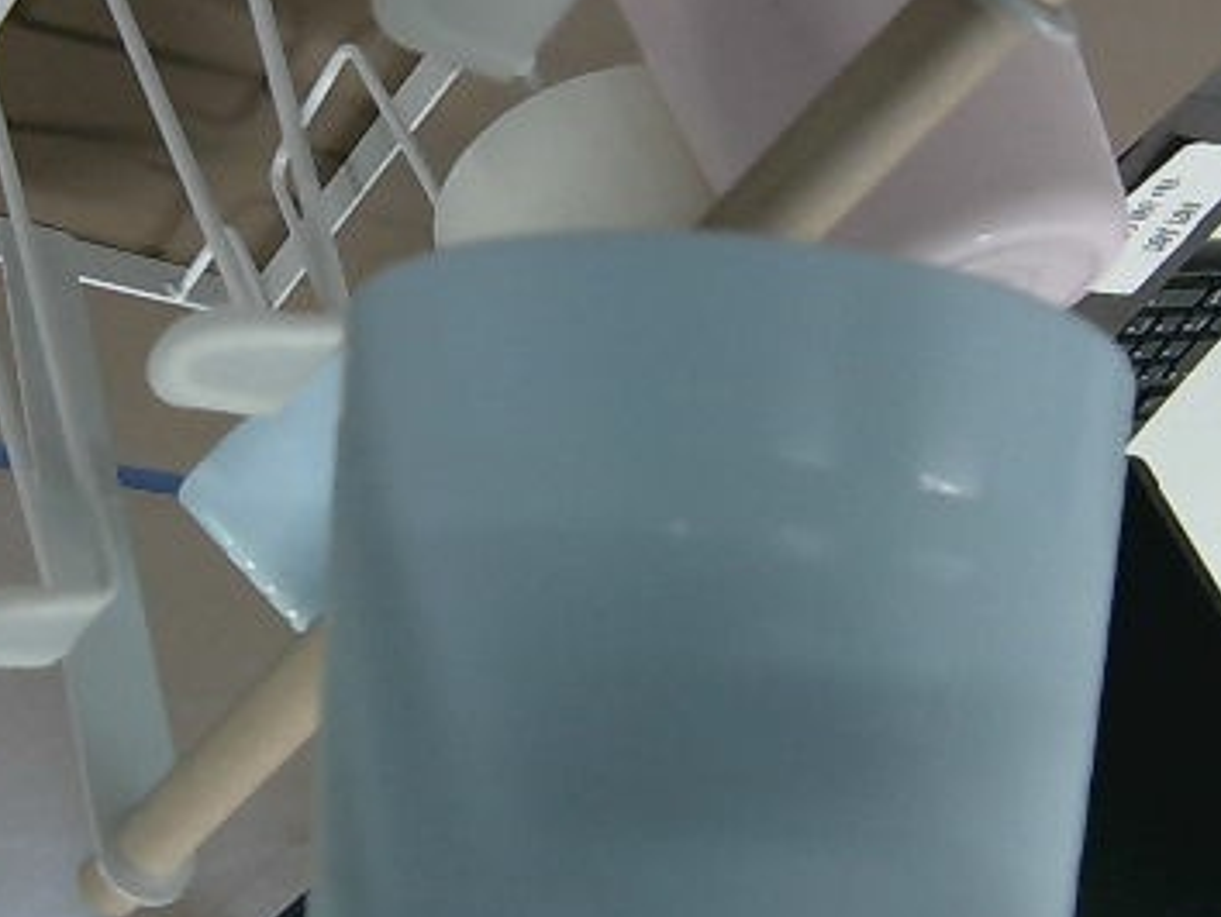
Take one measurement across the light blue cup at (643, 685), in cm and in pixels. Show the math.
Physical span ≈ 6.3 cm
Edges: (328, 668), (1093, 710)
Apparent span = √((1093 - 328)² + (710 - 668)²) = 766 px
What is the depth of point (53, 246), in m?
0.40
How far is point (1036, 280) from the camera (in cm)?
25.7
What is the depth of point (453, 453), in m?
0.12
